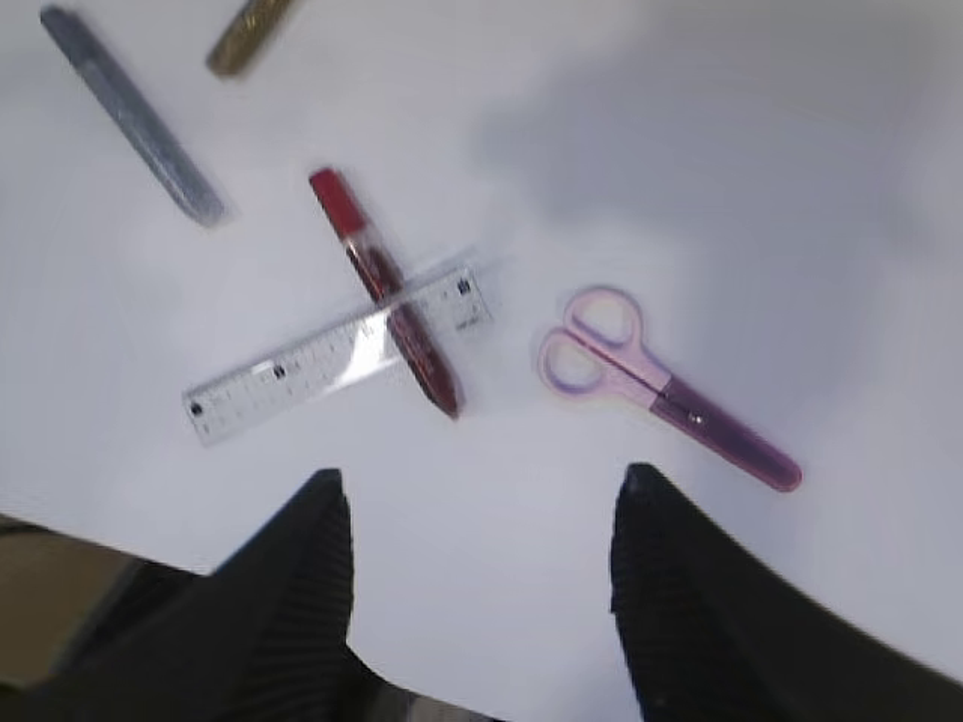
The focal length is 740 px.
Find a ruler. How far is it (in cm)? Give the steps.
Pixel: (342, 354)
Endpoints: (323, 330), (347, 383)
Span in pixels = √((347 - 323)² + (383 - 330)²) = 58 px
Actual span ≈ 2.7 cm
Distance = focal length · actual span / span in pixels = 740 · 2.7 / 58 = 34.4 cm
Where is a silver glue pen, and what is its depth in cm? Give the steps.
Pixel: (92, 60)
Endpoints: (118, 124), (147, 103)
Span in pixels = √((147 - 118)² + (124 - 103)²) = 36 px
Actual span ≈ 1.7 cm
Distance = focal length · actual span / span in pixels = 740 · 1.7 / 36 = 34.9 cm
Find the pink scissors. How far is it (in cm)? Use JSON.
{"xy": [626, 372], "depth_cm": 32.3}
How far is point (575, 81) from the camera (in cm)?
32.1
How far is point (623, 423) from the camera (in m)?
0.33
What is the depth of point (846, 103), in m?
0.30
